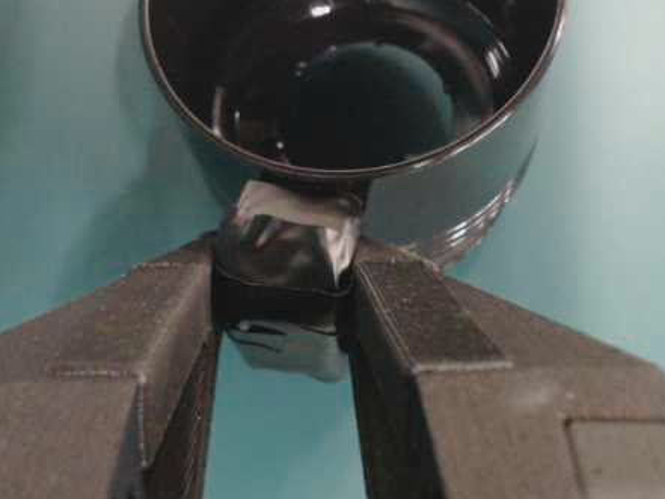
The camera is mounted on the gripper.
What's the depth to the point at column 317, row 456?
about 19.8 centimeters
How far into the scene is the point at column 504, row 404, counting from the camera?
about 8.9 centimeters
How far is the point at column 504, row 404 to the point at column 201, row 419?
about 5.8 centimeters
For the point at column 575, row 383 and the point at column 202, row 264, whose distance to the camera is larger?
the point at column 202, row 264
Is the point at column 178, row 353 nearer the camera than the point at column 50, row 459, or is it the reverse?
the point at column 50, row 459
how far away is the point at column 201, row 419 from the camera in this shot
about 13.5 centimeters
